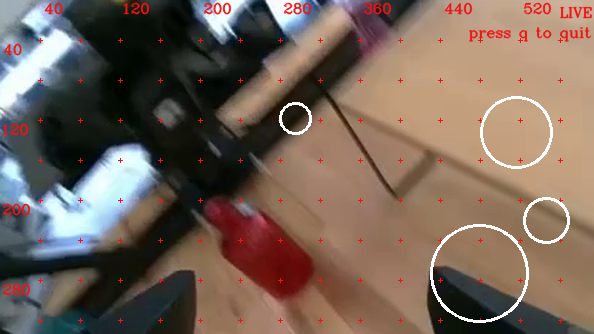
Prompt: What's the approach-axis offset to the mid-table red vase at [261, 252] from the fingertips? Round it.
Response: 30 cm

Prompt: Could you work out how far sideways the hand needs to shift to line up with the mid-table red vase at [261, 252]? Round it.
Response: Left 2 cm

